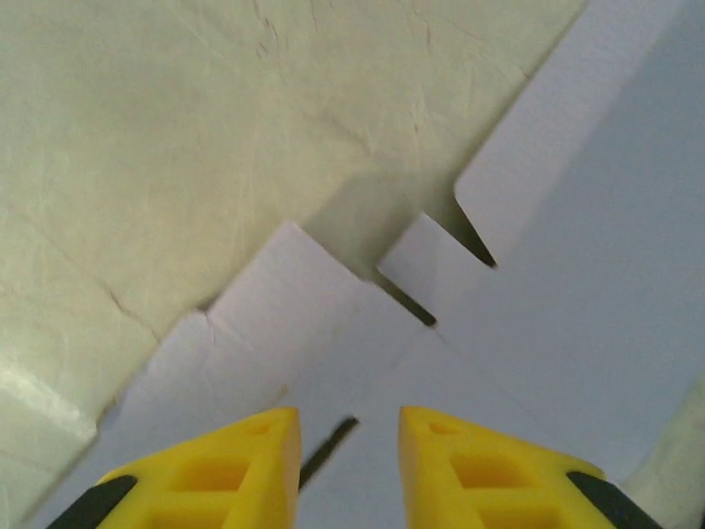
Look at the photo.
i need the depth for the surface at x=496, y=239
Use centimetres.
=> 17.4
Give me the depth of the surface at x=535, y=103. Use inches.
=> 6.3
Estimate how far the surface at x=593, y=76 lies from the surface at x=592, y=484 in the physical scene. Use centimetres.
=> 16.3
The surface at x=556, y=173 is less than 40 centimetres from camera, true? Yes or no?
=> Yes.
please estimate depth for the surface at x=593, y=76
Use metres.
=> 0.169
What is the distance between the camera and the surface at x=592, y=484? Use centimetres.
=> 6.0
